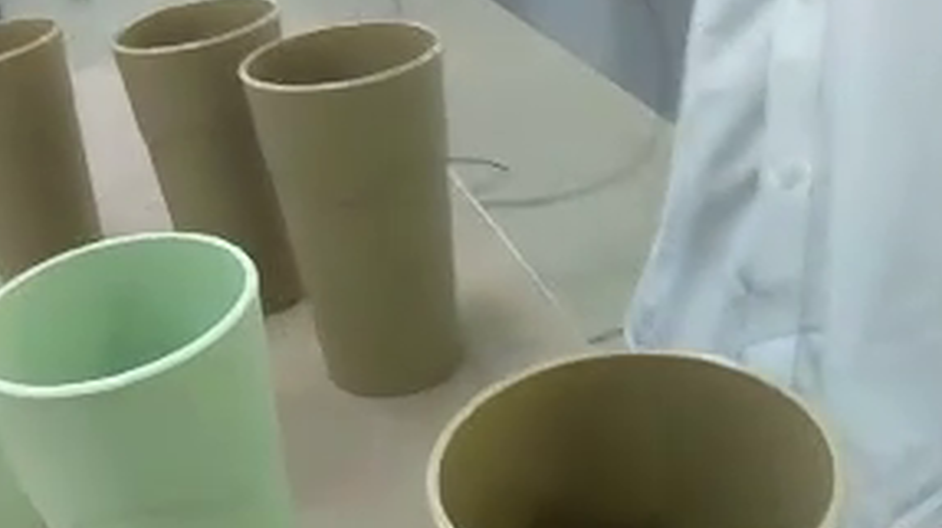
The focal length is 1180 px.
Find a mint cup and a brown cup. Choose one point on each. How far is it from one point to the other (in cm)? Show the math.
Mint cup: at (142, 388), depth ≈ 29.9 cm
Brown cup: at (631, 503), depth ≈ 28.8 cm
Difference in the image plane ≈ 12.7 cm
Depth difference = 29.9 − 28.8 = 1.1 cm
Total distance = √(difference in the image plane² + depth difference²) = √(12.7² + 1.1²) = 12.7 cm
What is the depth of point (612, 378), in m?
0.27
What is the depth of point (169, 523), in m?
0.33
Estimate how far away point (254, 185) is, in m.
0.60
